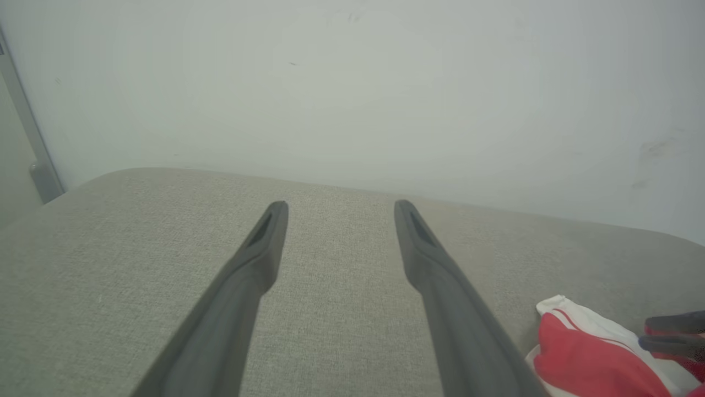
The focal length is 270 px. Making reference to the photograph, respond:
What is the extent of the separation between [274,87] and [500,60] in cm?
44.9

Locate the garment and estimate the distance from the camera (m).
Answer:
(584, 358), 0.170 m

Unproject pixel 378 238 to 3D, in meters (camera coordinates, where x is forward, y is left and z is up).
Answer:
(0.326, -0.034, -0.059)

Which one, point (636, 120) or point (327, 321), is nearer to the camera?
point (327, 321)

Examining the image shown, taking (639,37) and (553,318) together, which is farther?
(639,37)

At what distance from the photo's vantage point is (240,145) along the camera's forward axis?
0.609 m

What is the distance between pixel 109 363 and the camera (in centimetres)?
17.7

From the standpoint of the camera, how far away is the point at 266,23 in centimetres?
49.0

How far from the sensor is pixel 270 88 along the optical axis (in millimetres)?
546

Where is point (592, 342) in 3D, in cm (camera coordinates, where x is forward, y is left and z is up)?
(17.9, -17.2, -10.8)

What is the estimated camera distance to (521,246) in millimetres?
352

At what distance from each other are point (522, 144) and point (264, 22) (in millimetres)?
589

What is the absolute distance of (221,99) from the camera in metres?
0.559

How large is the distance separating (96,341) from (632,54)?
0.891 meters

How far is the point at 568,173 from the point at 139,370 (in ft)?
2.673

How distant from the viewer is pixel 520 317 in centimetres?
24.8

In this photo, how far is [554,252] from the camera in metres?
0.348

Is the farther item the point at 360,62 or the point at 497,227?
the point at 360,62
